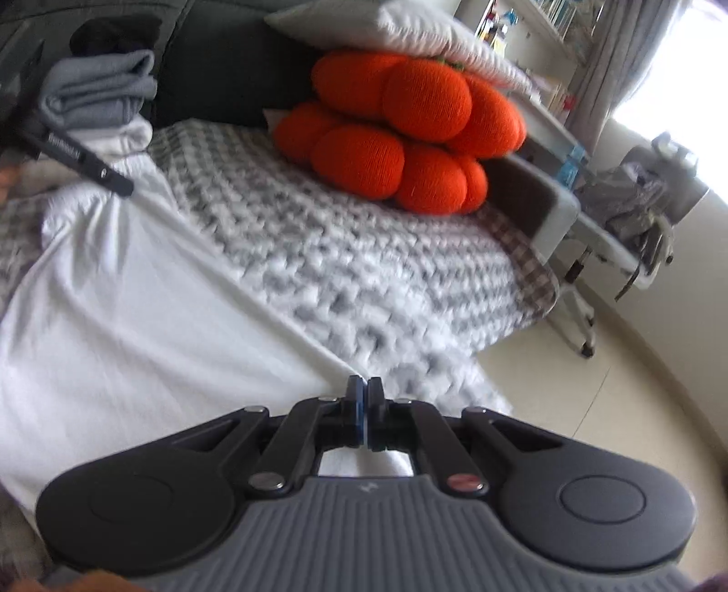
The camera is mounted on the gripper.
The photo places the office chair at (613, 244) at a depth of 958 mm.
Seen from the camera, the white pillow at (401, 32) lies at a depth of 336 mm.
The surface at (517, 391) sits 889 mm from the camera.
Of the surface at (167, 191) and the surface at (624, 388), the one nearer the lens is the surface at (167, 191).
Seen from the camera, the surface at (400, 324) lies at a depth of 233 mm.
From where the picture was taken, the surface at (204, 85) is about 490 mm away.
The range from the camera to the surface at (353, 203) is 432 mm.
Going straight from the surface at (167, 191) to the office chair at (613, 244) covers 1277 mm.
